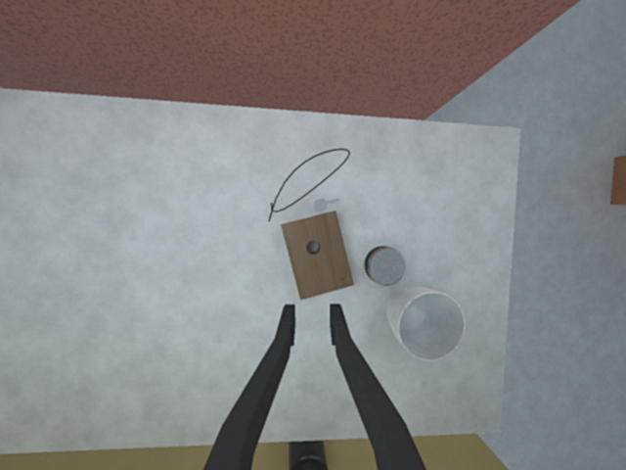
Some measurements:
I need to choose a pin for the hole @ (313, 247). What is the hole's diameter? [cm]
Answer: ~3 centimeters
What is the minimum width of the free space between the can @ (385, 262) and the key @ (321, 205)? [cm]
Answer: ~13 centimeters
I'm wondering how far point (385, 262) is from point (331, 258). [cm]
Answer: ~12 centimeters
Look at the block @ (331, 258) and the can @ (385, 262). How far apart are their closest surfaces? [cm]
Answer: ~4 centimeters
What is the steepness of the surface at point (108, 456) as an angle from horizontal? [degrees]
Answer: ~90°
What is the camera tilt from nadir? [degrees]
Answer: ~6°
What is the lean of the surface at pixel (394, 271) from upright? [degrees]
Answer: ~90°
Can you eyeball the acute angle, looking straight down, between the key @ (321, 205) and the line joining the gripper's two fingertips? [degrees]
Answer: ~16°
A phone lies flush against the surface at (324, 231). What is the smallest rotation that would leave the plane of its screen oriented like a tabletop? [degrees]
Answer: ~0°
